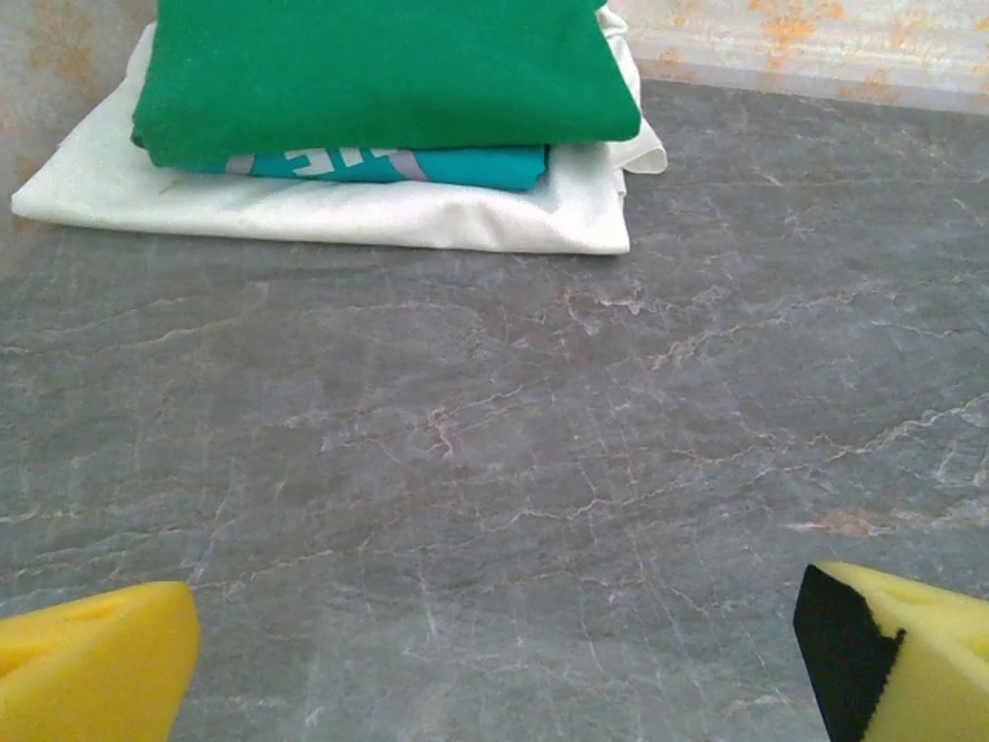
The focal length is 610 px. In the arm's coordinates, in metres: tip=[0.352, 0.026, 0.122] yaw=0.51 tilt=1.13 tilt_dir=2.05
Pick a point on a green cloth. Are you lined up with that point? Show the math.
Green cloth: pixel (249, 76)
Where the gripper would land, going straight down: (478, 720)
Offset right in the image ≈ -0.112 m
Offset up in the image ≈ 0.253 m
Image right, in the arm's axes = (cos(yaw), sin(yaw)) = (cos(0.51), sin(0.51)) = (0.873, 0.488)
Image up, in the arm's axes = (-sin(yaw), cos(yaw)) = (-0.488, 0.873)
Move = offset right × image right + offset up × image up = -0.112 × (0.873, 0.488) + 0.253 × (-0.488, 0.873) = (-0.221, 0.166) m
Goal = tip + move = (0.352, 0.026) + (-0.221, 0.166) = (0.131, 0.192) m
Distance to move = √((-0.221)² + 0.166²) = 0.276 m
Lined up (within 0.02 m)? 0.276 ≥ 0.02, so no
